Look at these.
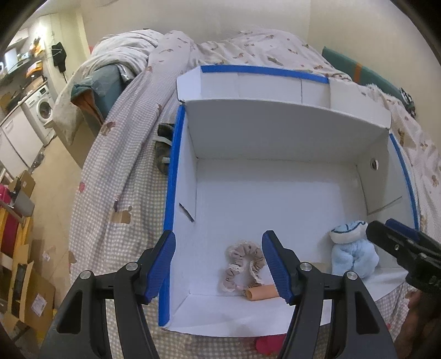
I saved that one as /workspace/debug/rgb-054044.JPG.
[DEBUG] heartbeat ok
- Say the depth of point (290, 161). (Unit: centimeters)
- 28.0 centimetres
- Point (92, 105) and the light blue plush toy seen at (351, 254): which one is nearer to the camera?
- The light blue plush toy seen at (351, 254)
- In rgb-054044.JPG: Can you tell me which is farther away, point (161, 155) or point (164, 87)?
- Point (164, 87)
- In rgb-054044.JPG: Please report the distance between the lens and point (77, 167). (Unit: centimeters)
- 106.4 centimetres
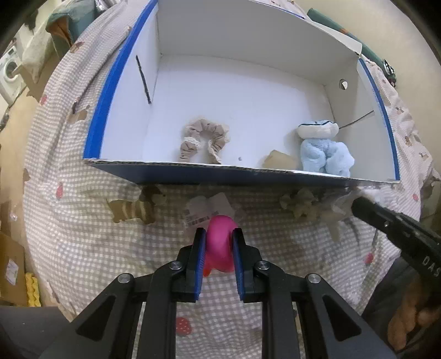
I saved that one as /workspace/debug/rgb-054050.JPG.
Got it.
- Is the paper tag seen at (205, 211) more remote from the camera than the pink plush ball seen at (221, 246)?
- Yes
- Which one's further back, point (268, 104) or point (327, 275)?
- Point (268, 104)
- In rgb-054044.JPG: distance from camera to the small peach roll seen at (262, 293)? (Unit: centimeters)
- 18.2 centimetres
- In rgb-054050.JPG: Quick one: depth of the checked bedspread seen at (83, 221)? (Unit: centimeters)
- 15.0 centimetres
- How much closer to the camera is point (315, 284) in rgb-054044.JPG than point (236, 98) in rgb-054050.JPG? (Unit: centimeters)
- 16.3 centimetres
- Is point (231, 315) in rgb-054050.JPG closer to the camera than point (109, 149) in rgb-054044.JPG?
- Yes
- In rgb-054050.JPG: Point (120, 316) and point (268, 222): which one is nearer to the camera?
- Point (120, 316)
